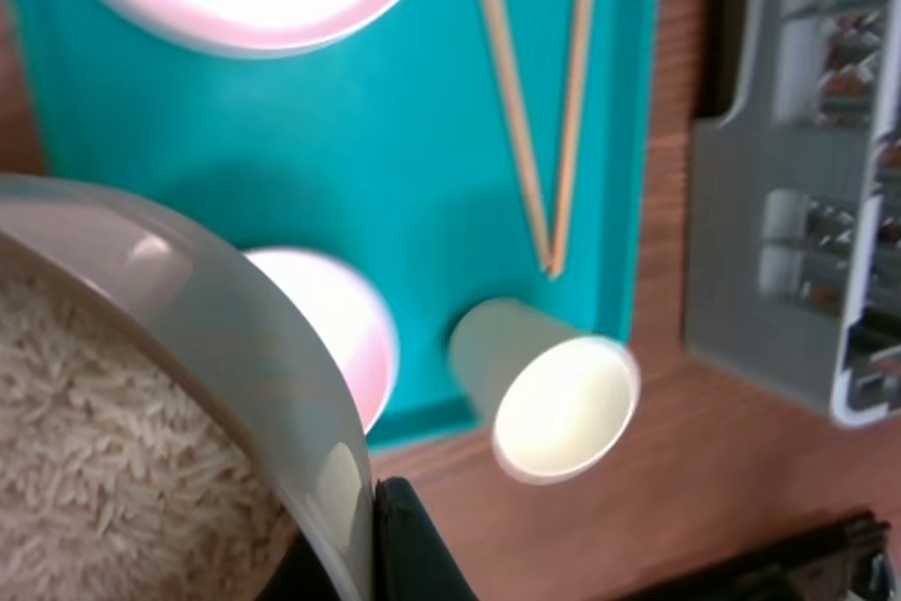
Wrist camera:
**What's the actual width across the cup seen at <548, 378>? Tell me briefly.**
Maybe 7.4 centimetres.

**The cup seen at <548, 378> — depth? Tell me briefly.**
Around 27.6 centimetres.

